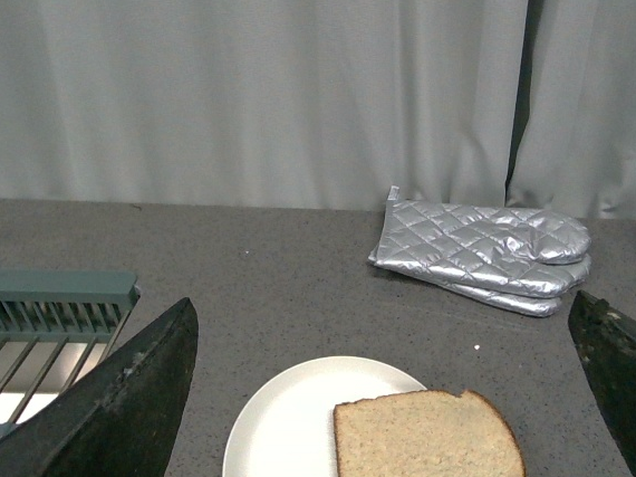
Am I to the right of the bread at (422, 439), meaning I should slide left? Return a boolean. false
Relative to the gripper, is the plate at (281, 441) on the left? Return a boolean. true
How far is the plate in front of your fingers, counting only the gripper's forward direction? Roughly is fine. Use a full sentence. Looking down the gripper's axis, the fingertips are behind the plate by 15 centimeters.
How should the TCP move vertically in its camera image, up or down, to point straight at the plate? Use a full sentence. Seen from the hand camera, aiming at the plate calls for a shift down.
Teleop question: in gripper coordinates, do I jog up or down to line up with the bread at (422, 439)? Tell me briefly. The gripper should go down.
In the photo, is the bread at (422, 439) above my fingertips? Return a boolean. False.
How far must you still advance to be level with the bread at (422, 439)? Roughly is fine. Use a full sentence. The approach-axis offset between the TCP and the bread at (422, 439) is 14 centimeters.
